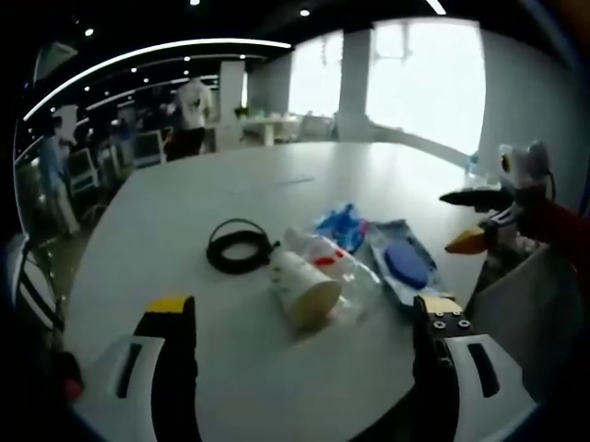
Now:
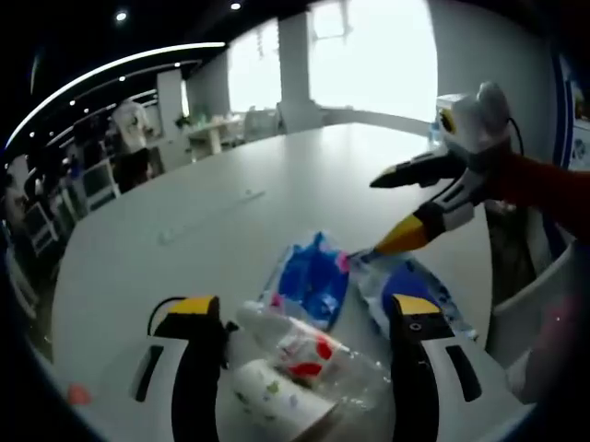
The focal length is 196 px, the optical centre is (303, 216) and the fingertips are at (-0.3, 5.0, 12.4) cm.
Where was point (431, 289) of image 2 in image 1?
[424, 261]
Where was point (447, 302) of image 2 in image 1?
[434, 272]
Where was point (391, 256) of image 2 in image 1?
[398, 231]
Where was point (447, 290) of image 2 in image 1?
[435, 264]
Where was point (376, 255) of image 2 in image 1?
[387, 227]
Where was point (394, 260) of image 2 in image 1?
[400, 233]
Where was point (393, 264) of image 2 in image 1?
[398, 236]
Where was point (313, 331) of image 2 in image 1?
[334, 245]
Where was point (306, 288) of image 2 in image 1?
[334, 233]
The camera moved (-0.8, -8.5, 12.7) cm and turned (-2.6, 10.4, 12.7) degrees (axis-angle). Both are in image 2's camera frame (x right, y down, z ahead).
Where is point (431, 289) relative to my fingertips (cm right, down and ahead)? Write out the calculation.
In image 1: (424, 261)
Lens distortion: too large to triangulate
Depth: about 22.7 cm
Right of the camera: about 18.9 cm
Down from the camera: about 10.7 cm
Offset = (right, down, depth) - fingertips = (18.9, 10.7, 22.7) - (-0.3, 5.0, 12.4) = (19.2, 5.7, 10.3) cm
If I closed now, would that point be between the fingertips? no
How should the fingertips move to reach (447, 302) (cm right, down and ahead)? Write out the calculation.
In image 1: (434, 272)
Lens distortion: too large to triangulate
Depth: about 20.4 cm
Right of the camera: about 20.8 cm
Down from the camera: about 12.4 cm
Offset = (right, down, depth) - fingertips = (20.8, 12.4, 20.4) - (-0.3, 5.0, 12.4) = (21.1, 7.4, 8.0) cm
If I closed now, would that point be between the fingertips? no
